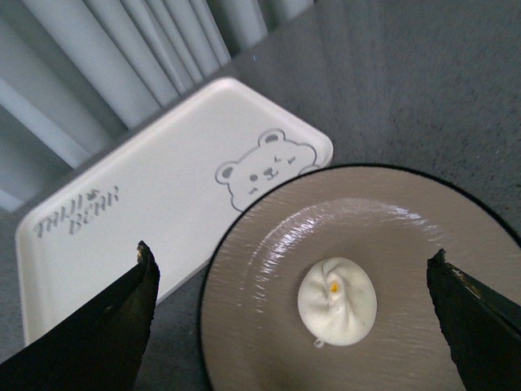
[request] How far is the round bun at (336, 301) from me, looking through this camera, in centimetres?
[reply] 20.6 cm
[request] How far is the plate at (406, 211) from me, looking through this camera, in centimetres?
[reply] 24.8 cm
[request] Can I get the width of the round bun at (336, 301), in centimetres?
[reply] 5.3 cm
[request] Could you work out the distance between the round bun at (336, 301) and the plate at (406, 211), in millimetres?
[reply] 94 mm
